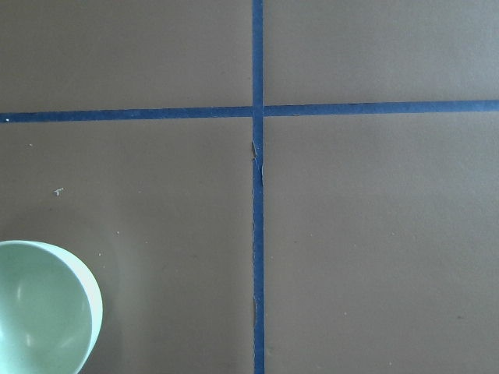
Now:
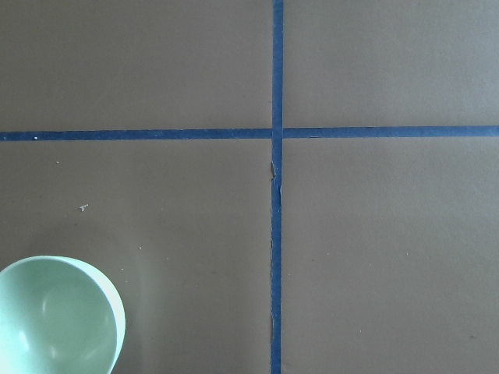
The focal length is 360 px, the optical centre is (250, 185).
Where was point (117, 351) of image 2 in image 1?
[93, 339]
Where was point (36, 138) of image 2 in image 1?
[7, 120]
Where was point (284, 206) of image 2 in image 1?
[265, 186]
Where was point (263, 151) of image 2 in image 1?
[244, 130]
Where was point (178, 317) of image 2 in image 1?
[158, 303]
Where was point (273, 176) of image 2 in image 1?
[254, 156]
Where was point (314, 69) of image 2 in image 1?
[295, 44]
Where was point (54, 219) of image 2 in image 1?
[28, 204]
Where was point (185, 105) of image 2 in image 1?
[162, 83]
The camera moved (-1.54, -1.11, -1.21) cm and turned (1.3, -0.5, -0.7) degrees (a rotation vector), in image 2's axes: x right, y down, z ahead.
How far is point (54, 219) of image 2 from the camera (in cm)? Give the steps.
Match in image 1: (28, 204)
Lens distortion: small
Without the rotation = (28, 204) rotated by (-1.3, 0.5, 0.7) degrees = (32, 209)
Parallax in x = 32 - 54 = -22 px
Pixels from centre = 32 - 250 = -218 px
Depth = (focal length * move right - pixels from centre * move ahead) / parallax = (360 * (-1.54) - (-218) * (-1.21)) / (-22) = (-554.4 - 263.78) / (-22) = -818.18 / (-22) = 37.2 cm
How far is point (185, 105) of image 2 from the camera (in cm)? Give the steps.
Match in image 1: (162, 83)
Lens distortion: small
Without the rotation = (162, 83) rotated by (-1.3, 0.5, 0.7) degrees = (167, 91)
Parallax in x = 167 - 185 = -18 px
Pixels from centre = 167 - 250 = -83 px
Depth = (focal length * move right - pixels from centre * move ahead) / parallax = (360 * (-1.54) - (-83) * (-1.21)) / (-18) = (-554.4 - 100.43) / (-18) = -654.83 / (-18) = 36.4 cm
